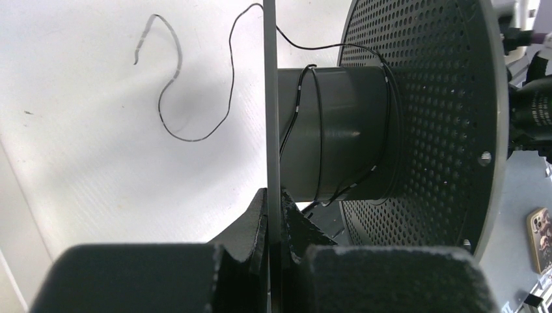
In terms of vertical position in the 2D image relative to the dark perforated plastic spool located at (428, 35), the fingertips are further down.
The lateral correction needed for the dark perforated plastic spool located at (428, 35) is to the right.
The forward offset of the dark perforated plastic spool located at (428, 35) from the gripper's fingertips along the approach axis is 2.8 cm.
